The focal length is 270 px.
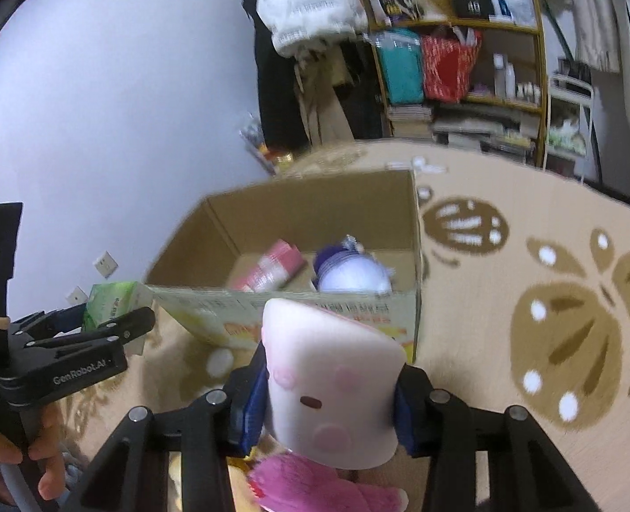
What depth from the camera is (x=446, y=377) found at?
0.645 ft

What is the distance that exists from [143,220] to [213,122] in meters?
0.53

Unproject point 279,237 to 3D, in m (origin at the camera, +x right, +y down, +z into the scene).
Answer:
(-0.044, -0.023, 0.339)

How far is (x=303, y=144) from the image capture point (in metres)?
1.17

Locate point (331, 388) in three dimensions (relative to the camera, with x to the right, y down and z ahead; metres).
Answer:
(0.005, 0.044, 0.084)

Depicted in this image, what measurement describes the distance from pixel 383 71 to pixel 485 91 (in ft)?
1.40

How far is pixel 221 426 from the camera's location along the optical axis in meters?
0.07

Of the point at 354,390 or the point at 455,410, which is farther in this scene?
the point at 354,390

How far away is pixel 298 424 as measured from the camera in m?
0.08

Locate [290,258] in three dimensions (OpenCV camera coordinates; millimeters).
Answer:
(-28, 2, 313)

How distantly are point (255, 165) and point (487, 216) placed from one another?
4.059 ft

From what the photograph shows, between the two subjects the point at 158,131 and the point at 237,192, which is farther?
the point at 158,131

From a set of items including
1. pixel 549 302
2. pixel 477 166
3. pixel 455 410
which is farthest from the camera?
pixel 477 166

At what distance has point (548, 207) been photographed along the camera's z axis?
294mm

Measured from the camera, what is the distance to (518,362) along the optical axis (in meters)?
0.18

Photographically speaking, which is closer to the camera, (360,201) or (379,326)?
(379,326)

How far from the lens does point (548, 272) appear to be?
0.738 feet

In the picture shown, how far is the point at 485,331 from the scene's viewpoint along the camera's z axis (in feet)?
0.69

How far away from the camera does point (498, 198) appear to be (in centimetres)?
33.4

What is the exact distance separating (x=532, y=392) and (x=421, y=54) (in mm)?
1076

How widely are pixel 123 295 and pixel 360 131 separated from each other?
1.21 m

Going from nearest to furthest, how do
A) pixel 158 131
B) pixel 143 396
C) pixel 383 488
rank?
1. pixel 383 488
2. pixel 143 396
3. pixel 158 131

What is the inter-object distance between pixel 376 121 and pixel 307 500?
4.306ft
